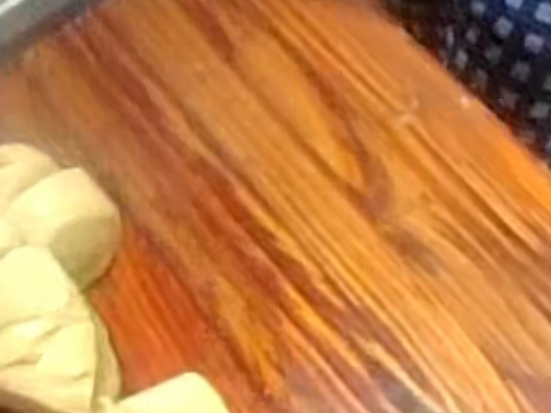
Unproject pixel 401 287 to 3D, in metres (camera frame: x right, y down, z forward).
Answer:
(0.074, 0.048, 0.611)

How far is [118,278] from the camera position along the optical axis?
1.986ft

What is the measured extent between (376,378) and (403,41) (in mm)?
258

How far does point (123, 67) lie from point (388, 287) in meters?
0.246

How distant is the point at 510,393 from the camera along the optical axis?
56.3 cm

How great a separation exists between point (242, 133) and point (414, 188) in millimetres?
118

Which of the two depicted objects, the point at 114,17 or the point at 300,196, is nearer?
the point at 300,196

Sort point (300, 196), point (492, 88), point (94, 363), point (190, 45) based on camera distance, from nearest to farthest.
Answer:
point (94, 363)
point (300, 196)
point (190, 45)
point (492, 88)

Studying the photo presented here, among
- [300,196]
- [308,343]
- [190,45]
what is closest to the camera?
[308,343]

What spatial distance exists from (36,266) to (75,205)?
44mm

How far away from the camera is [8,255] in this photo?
0.568 meters

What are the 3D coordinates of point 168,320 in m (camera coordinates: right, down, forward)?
(-0.061, 0.065, 0.593)

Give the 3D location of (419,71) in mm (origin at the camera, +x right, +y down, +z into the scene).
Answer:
(99, -93, 710)

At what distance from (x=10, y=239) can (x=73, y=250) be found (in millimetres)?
35

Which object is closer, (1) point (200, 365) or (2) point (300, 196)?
(1) point (200, 365)

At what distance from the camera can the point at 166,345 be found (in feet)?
1.915

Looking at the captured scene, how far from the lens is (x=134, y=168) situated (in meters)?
0.661

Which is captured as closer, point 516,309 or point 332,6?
point 516,309

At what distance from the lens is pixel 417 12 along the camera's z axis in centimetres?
101.0

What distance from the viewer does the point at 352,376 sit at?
22.76 inches

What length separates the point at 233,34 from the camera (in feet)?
2.397

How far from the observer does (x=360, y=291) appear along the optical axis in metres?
0.609

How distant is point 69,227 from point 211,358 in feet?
0.351
